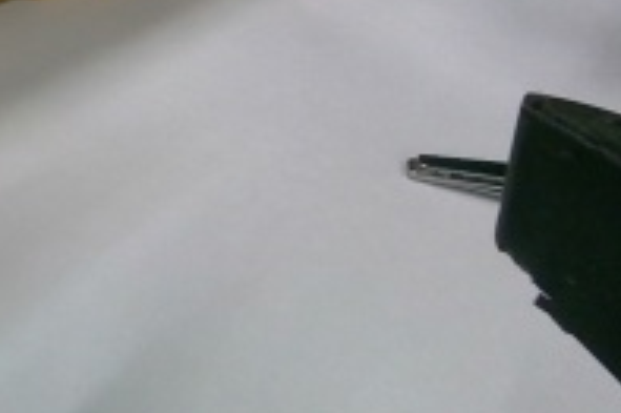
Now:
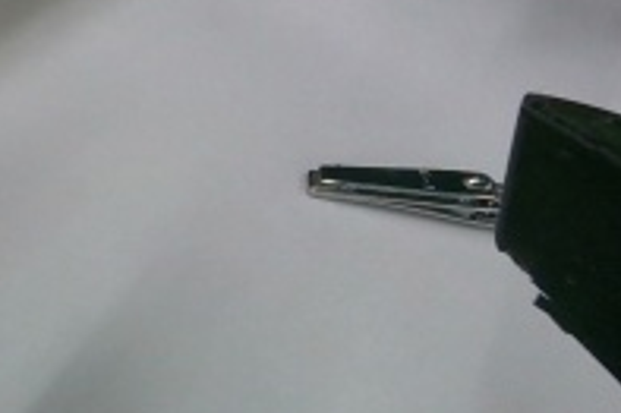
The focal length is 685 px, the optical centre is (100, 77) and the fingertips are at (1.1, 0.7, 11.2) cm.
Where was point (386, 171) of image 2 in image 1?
[476, 162]
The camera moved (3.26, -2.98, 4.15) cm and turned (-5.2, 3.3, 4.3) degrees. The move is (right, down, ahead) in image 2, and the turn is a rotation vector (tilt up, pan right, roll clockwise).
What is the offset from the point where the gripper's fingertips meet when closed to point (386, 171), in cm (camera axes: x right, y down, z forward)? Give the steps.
In image 1: (476, 162)
Lens distortion: small
Without the rotation = (476, 162) rotated by (5.2, -3.3, -4.3) degrees = (427, 72)
Parallax in y = 72 - 171 = -99 px
Pixels from centre = 72 - 77 = -5 px
Depth = (focal length * move down - pixels from centre * move ahead) / parallax = (685 * (-2.98) - (-5) * 4.15) / (-99) = (-2041.3 - (-20.75)) / (-99) = -2020.55 / (-99) = 20.4 cm
Right of the camera = (x - centre x) * depth / focal length = (386 - 100) * 20.4 / 685 = 8.5 cm
Down from the camera = (y - centre y) * depth / focal length = (171 - 77) * 20.4 / 685 = 2.8 cm
From the fingertips = (right, down, depth) - fingertips = (8.5, 2.8, 20.4) - (1.1, 0.7, 11.2) = (7.4, 2.1, 9.2) cm
Would closing now pinch that exact spot? no
